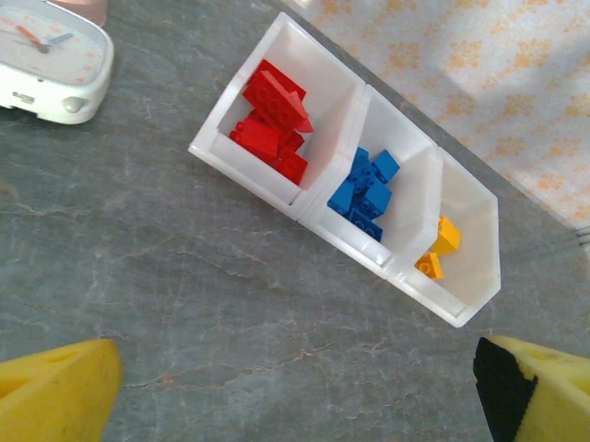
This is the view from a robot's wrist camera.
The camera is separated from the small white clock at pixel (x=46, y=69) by 26 cm.
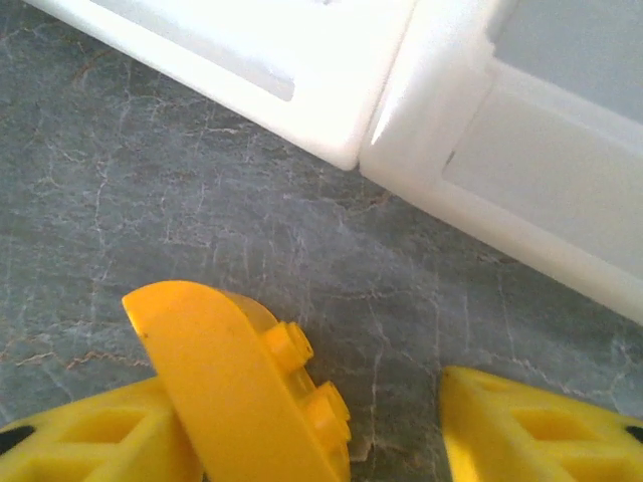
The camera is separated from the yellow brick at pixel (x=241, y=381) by 7 cm.
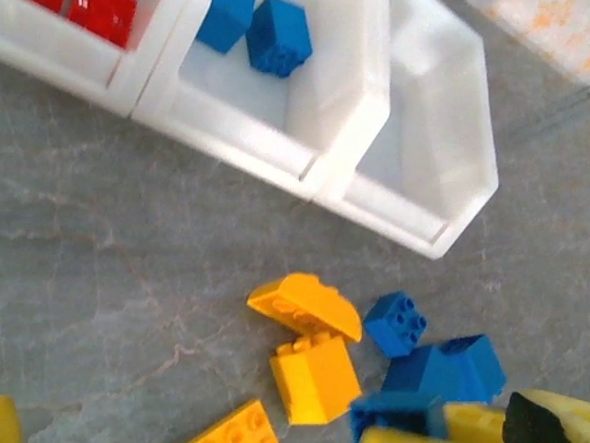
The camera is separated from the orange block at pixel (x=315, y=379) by 26 cm.
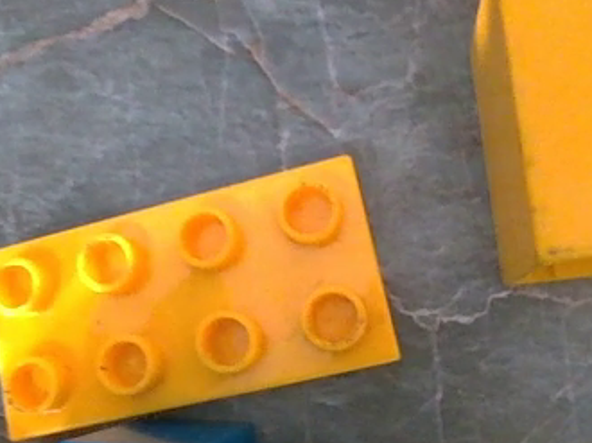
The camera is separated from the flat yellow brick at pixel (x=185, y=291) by 11 cm.
